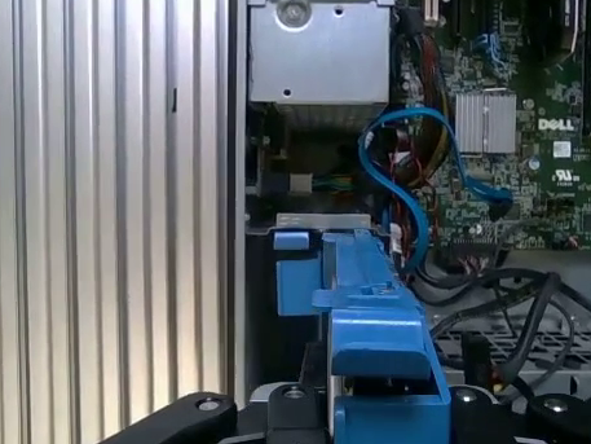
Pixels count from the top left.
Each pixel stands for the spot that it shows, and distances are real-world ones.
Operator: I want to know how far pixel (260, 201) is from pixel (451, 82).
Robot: 18.9 centimeters.
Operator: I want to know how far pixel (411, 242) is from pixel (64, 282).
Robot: 26.6 centimeters.
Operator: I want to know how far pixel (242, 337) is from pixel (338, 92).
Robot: 11.6 centimeters.
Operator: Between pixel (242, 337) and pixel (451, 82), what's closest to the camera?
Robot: Pixel (242, 337).
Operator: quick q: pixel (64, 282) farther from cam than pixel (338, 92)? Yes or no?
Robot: Yes.
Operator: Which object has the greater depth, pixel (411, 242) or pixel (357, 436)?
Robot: Pixel (411, 242).
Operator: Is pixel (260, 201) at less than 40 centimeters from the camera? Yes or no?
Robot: Yes.
